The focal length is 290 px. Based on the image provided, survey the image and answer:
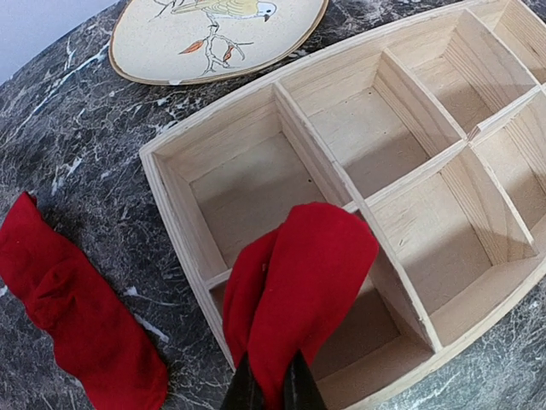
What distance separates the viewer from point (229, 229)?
175 millimetres

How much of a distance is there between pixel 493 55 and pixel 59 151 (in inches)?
14.16

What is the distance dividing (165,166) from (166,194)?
27 millimetres

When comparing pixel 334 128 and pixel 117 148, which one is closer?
pixel 334 128

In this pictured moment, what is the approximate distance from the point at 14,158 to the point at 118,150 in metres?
0.163

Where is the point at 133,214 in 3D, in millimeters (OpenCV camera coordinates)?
(-93, 6, 193)

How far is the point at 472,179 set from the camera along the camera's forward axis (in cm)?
13.7

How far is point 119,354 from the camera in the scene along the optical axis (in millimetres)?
162

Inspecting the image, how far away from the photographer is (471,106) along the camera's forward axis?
0.170 metres

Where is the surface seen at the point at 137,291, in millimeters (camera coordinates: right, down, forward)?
(-86, 57, 179)

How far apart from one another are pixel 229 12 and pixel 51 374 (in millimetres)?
347

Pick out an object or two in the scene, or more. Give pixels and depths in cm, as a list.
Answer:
- flat red fabric sock (78, 308): 17.3 cm
- bunched red fabric sock (303, 283): 8.7 cm
- pale wooden six-compartment tray (175, 214): 12.9 cm

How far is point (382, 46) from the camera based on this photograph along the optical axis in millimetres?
148

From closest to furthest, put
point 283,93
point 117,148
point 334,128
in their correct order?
point 283,93, point 334,128, point 117,148

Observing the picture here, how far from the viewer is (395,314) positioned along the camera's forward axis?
138mm

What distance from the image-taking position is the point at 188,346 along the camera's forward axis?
0.540ft

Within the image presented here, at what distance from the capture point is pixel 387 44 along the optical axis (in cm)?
14.8

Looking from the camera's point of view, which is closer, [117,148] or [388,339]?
[388,339]
